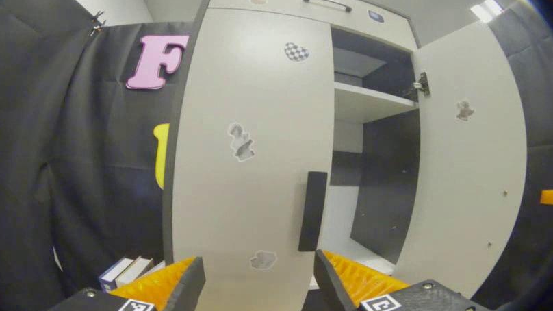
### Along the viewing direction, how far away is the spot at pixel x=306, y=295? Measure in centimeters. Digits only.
35

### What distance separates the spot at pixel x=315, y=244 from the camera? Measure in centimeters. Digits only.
32

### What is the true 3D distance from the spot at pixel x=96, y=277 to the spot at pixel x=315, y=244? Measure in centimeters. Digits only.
104

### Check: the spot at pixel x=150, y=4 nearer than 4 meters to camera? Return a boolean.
True

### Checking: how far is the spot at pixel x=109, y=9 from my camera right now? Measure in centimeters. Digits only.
100

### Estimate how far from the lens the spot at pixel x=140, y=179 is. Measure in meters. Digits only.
0.72

